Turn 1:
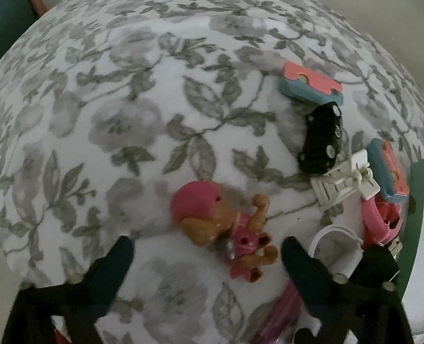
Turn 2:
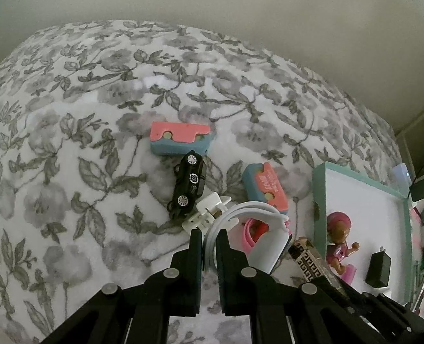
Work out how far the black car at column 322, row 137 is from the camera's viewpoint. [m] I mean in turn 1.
About 0.139 m.

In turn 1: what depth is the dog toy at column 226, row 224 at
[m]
About 0.116 m.

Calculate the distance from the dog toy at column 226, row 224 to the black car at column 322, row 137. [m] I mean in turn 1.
About 0.103 m.

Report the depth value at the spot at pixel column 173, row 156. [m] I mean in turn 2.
About 0.226 m.

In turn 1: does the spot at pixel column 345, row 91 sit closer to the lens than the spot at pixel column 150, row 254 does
No.

